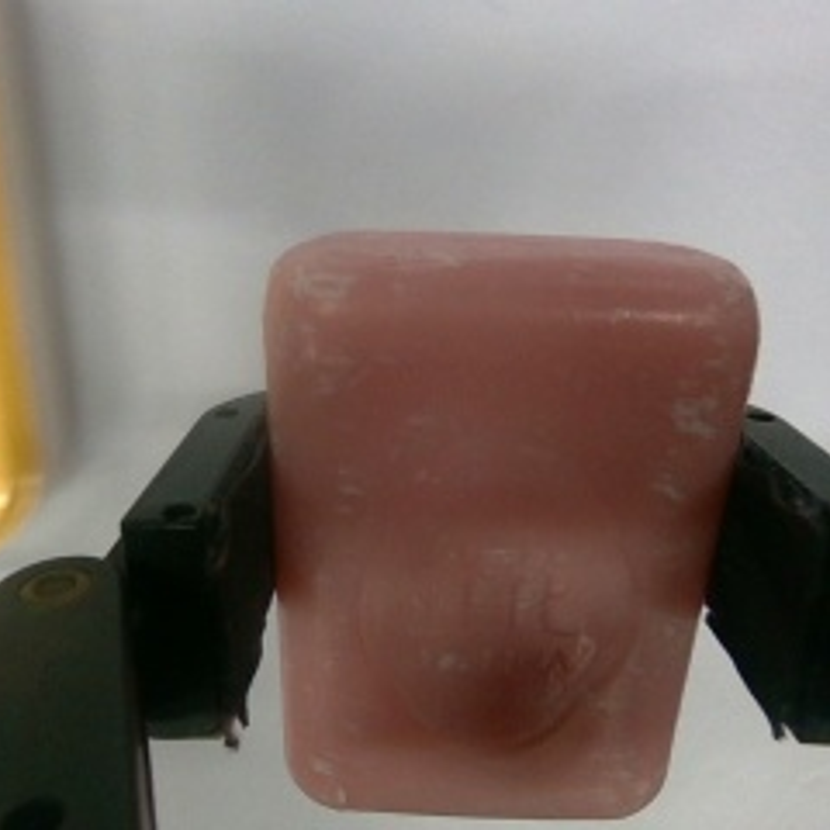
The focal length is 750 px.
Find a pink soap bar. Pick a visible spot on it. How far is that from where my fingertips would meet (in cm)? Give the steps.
Where the fingertips would meet: at (466, 458), depth ≈ 11.2 cm
Pink soap bar: at (506, 371), depth ≈ 6.7 cm
Forward = object depth - fingertip depth = 6.7 - 11.2 = -4.5 cm
Right of the fingertips ≈ 0.0 cm
Down from the fingertips ≈ -1.0 cm
Straight-line distance = √(forward² + right² + down²) = √((-4.5)² + 0.0² + (-1.0)²) = 4.6 cm
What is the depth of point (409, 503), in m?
0.073
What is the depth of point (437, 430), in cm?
7.0
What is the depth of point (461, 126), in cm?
17.7
